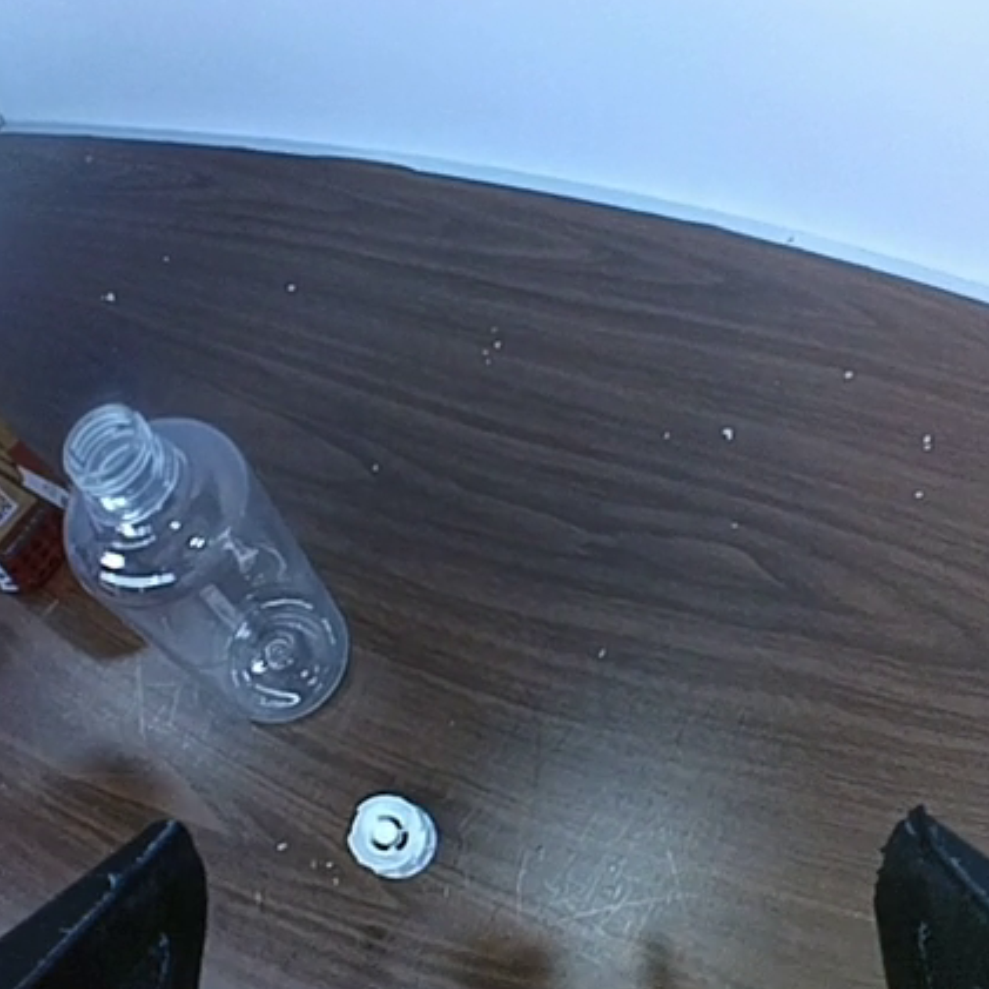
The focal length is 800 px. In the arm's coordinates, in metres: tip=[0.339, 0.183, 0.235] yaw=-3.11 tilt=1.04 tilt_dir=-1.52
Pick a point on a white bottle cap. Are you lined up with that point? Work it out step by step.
White bottle cap: at (391, 837)
Spot straight below the gripper: (571, 933)
Offset right in the picture ≈ -0.067 m
Offset up in the picture ≈ 0.036 m
Picture right, in the arm's axes = (cos(yaw), sin(yaw)) = (cos(-3.11), sin(-3.11)) = (-1.000, -0.032)
Picture up, in the arm's axes = (-sin(yaw), cos(yaw)) = (0.032, -1.000)
Move = offset right × picture right + offset up × picture up = -0.067 × (-1.000, -0.032) + 0.036 × (0.032, -1.000) = (0.068, -0.034) m
Goal = tip + move = (0.339, 0.183) + (0.068, -0.034) = (0.407, 0.149) m
Distance to move = √(0.068² + (-0.034)²) = 0.076 m
Lined up (within 0.02 m)? 0.076 ≥ 0.02, so no
